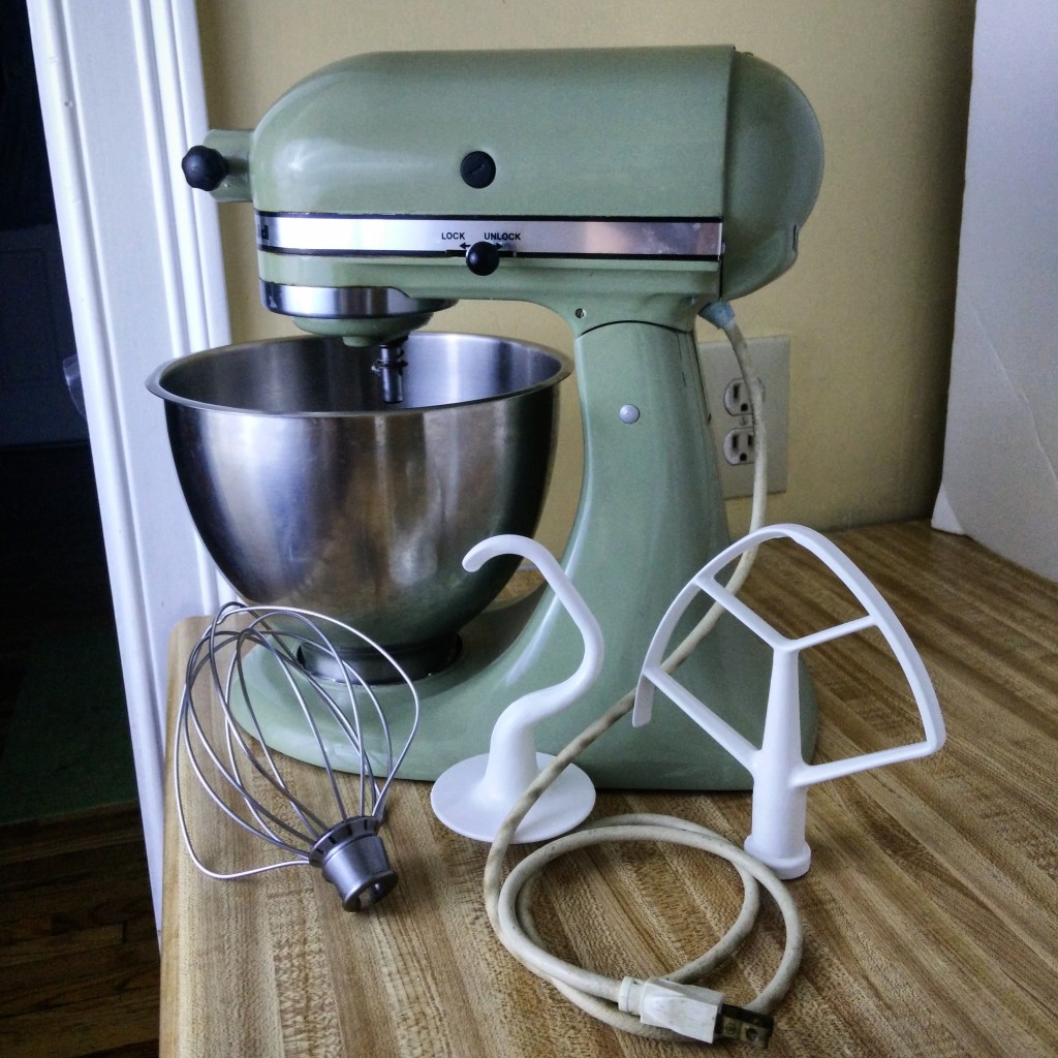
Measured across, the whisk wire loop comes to 5.1 in.
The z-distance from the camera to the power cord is 27.8 in.
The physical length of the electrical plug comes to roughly 2.4 in.
